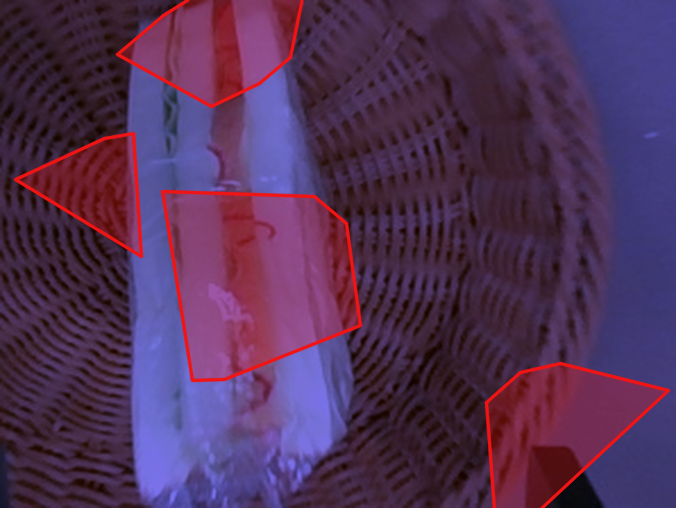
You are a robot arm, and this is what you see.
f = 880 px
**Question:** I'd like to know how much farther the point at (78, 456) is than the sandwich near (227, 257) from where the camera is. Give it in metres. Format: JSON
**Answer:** {"result_m": 0.123}

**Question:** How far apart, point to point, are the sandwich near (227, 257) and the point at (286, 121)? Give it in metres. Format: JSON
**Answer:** {"result_m": 0.045}

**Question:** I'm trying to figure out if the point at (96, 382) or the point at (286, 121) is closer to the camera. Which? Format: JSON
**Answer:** {"result": "point at (286, 121)"}

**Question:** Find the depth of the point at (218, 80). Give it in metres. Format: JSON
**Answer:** {"result_m": 0.262}

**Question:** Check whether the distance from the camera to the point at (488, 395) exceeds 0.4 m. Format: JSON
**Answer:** {"result": false}

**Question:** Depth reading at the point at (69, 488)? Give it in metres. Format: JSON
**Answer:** {"result_m": 0.355}

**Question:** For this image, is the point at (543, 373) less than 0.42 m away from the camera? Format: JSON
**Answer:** {"result": true}

